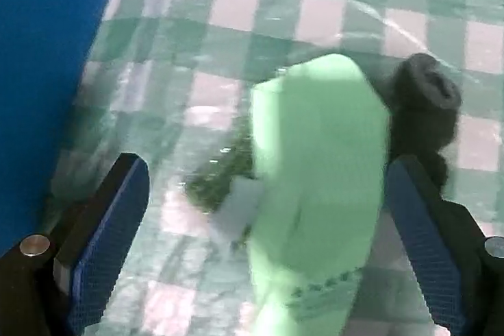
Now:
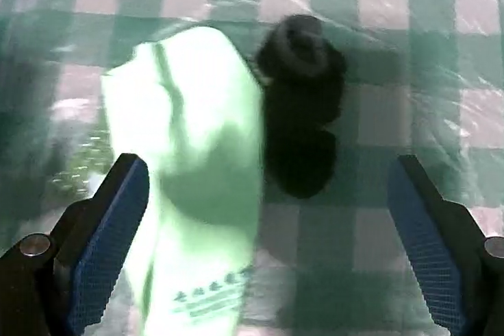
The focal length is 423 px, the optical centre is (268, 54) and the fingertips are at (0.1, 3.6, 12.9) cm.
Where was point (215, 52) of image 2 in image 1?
[352, 78]
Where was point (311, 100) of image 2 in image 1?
[432, 127]
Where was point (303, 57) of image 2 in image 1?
[438, 91]
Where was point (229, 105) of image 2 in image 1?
[358, 125]
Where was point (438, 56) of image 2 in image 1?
out of view
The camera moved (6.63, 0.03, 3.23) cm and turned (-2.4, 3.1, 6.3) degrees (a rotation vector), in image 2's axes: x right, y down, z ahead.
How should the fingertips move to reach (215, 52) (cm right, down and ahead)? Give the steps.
Match in image 1: (352, 78)
Lens distortion: small
With the camera's turn undone = (352, 78) rotated by (2.4, -3.1, -6.3) degrees = (330, 52)
Shift in x = 330 − 215 = 115 px
Pixels from centre = 330 − 268 = 62 px
Depth = (focal length × move right − pixels from centre × move ahead) / shift = (423 × 6.63 − 62 × 3.23) / 115 = (2804.49 − 200.26) / 115 = 2604.23 / 115 = 22.6 cm
Right of the camera = (x − centre x) × depth / focal length = (215 − 268) × 22.6 / 423 = -2.8 cm
Down from the camera = (y − centre y) × depth / focal length = (52 − 54) × 22.6 / 423 = -0.1 cm
From the fingertips = (right, down, depth) − fingertips = (-2.8, -0.1, 22.6) − (0.1, 3.6, 12.9) = (-2.9, -3.7, 9.7) cm
Between the fingers? no
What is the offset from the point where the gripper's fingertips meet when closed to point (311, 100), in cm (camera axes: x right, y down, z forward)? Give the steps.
Match in image 1: (432, 127)
Lens distortion: too large to triangulate
Depth ≈ 19.9 cm
Right of the camera = (x − centre x) × depth / focal length = (311 − 268) × 19.9 / 423 = 2.0 cm
Down from the camera = (y − centre y) × depth / focal length = (100 − 54) × 19.9 / 423 = 2.2 cm
From the fingertips = (right, down, depth) − fingertips = (2.0, 2.2, 19.9) − (0.1, 3.6, 12.9) = (1.9, -1.4, 7.0) cm
Between the fingers? no
